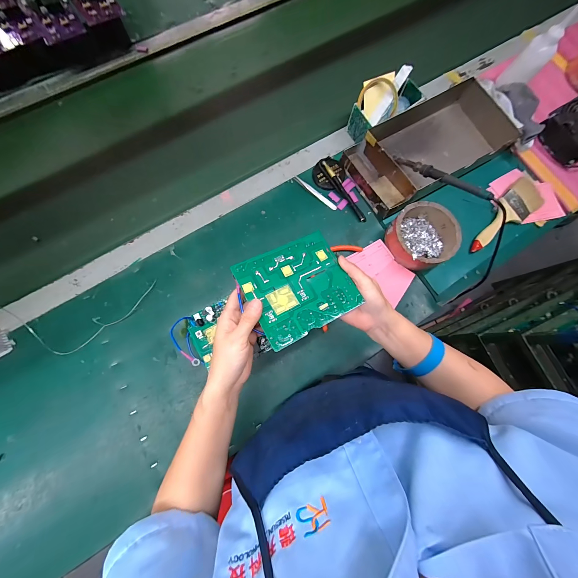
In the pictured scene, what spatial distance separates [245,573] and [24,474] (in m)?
0.469

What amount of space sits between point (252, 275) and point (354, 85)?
0.478 meters

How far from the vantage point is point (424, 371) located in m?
0.324

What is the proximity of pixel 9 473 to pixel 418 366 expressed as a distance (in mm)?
651

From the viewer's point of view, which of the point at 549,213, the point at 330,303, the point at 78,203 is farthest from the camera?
the point at 549,213

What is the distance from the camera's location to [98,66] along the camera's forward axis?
57.6 centimetres

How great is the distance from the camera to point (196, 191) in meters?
0.545

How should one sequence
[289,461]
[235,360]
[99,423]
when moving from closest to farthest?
[289,461], [235,360], [99,423]

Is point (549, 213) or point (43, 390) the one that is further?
point (549, 213)

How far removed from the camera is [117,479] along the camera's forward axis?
0.414 metres

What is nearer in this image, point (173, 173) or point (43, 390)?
point (43, 390)

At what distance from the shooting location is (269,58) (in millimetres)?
610

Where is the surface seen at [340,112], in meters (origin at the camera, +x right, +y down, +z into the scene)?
(0.109, -0.372, 0.536)

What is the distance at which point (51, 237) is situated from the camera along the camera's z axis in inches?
19.31

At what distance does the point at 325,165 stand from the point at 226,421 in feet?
1.641

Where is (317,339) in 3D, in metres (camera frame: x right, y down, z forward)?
(0.054, 0.094, 0.475)

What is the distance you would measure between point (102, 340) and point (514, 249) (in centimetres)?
86.0

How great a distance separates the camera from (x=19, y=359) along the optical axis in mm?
444

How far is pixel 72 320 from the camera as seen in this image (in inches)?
18.18

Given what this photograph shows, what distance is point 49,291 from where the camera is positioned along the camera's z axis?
47.1 cm

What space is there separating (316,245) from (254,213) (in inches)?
9.26

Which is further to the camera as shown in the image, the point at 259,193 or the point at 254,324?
the point at 259,193

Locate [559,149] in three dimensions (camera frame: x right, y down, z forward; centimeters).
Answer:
(59.9, -31.0, 56.1)
